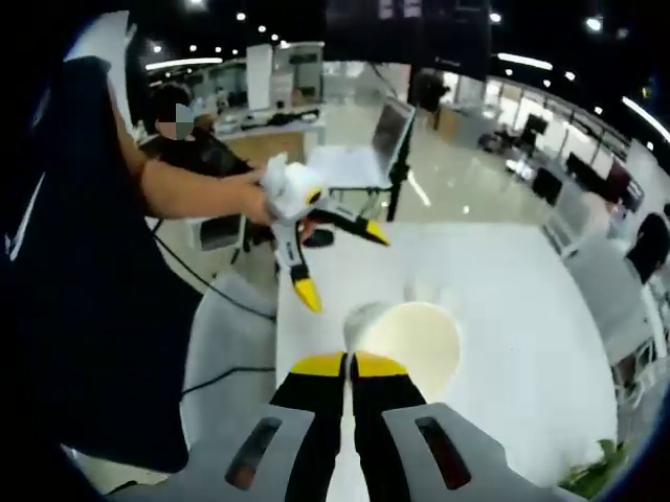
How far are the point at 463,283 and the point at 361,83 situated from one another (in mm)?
5336

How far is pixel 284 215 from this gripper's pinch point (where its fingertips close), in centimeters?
19.7

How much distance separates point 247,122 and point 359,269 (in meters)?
2.014

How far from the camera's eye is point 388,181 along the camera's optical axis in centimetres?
63.0

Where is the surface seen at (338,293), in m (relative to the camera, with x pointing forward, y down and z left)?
(0.535, 0.095, 0.018)

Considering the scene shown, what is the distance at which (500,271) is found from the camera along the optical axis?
61.5cm

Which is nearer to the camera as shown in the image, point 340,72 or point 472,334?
point 472,334

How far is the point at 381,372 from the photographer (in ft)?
0.286

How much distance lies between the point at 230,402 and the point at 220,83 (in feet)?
18.920

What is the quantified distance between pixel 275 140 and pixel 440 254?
5.508ft

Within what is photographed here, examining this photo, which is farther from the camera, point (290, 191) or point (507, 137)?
point (507, 137)

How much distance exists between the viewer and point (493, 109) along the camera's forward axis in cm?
327.6

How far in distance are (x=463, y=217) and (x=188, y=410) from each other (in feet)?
9.208

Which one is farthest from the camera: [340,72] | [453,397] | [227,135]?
[340,72]

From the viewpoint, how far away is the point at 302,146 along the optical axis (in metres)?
1.763

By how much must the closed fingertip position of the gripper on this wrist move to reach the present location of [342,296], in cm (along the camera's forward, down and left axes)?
(40.1, 4.6, 1.9)

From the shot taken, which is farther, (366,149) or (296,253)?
(366,149)

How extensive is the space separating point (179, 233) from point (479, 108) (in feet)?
18.932

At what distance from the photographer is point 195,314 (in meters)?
0.312

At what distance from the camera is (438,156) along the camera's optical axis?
11.682 ft

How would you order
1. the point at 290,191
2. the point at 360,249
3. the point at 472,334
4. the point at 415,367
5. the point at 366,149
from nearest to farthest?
the point at 415,367, the point at 290,191, the point at 472,334, the point at 360,249, the point at 366,149

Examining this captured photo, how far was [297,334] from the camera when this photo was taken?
1.492 ft

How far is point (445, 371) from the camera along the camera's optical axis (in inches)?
4.34

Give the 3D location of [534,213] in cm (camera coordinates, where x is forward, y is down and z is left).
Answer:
(270.1, -68.8, -318.8)

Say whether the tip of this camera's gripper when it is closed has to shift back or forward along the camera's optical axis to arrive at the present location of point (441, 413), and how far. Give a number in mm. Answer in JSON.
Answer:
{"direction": "back", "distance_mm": 74}

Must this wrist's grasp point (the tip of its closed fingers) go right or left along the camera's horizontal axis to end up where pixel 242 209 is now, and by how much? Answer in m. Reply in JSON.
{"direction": "left", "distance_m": 0.174}

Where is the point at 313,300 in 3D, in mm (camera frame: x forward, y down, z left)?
(269, 57, 40)
